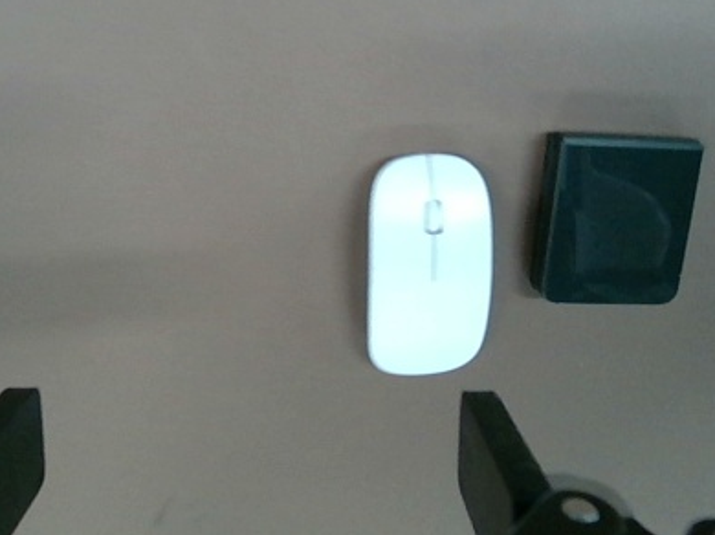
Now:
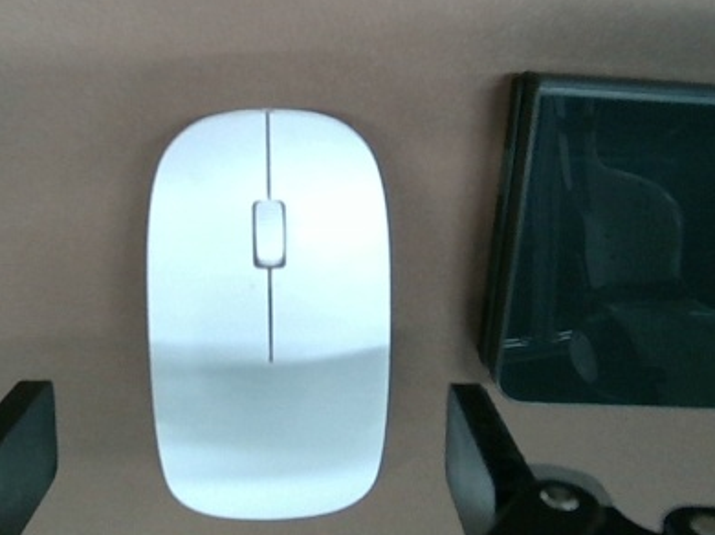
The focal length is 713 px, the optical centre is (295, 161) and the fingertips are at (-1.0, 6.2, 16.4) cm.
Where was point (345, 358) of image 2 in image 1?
[470, 280]
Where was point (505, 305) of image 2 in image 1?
[546, 253]
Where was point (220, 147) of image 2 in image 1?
[407, 174]
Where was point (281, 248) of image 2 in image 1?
[439, 223]
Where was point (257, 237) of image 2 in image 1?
[427, 219]
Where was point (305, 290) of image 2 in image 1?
[450, 244]
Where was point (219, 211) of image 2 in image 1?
[407, 207]
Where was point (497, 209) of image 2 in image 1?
[540, 202]
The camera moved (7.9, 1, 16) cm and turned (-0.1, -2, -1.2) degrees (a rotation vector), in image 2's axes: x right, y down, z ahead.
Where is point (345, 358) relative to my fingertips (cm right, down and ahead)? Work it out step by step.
Match in image 1: (470, 280)
Lens distortion: small
With the camera's turn undone = (470, 280) rotated by (0.1, 2, 1.2) degrees = (494, 284)
Parallax in x = 494 − 345 = 149 px
Pixels from centre = 494 − 295 = 199 px
Depth = (focal length × move right − pixels from centre × move ahead) / parallax = (713 × 7.9 − 199 × 16) / 149 = (5632.7 − 3184) / 149 = 2448.7 / 149 = 16.4 cm
Right of the camera = (x − centre x) × depth / focal length = (345 − 295) × 16.4 / 713 = 1.2 cm
Down from the camera = (y − centre y) × depth / focal length = (358 − 161) × 16.4 / 713 = 4.5 cm
From the fingertips = (right, down, depth) − fingertips = (1.2, 4.5, 16.4) − (-1.0, 6.2, 16.4) = (2.2, -1.7, 0.0) cm
Between the fingers? maybe
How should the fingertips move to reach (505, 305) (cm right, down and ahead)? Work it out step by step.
Match in image 1: (546, 253)
Lens distortion: small
With the camera's turn undone = (546, 253) rotated by (0.1, 2, 1.2) degrees = (572, 258)
Parallax in x = 572 − 505 = 67 px
Pixels from centre = 572 − 295 = 277 px
Depth = (focal length × move right − pixels from centre × move ahead) / parallax = (713 × 7.9 − 277 × 16) / 67 = (5632.7 − 4432) / 67 = 1200.7 / 67 = 17.9 cm
Right of the camera = (x − centre x) × depth / focal length = (505 − 295) × 17.9 / 713 = 5.3 cm
Down from the camera = (y − centre y) × depth / focal length = (305 − 161) × 17.9 / 713 = 3.6 cm
From the fingertips = (right, down, depth) − fingertips = (5.3, 3.6, 17.9) − (-1.0, 6.2, 16.4) = (6.3, -2.6, 1.5) cm
Between the fingers? no
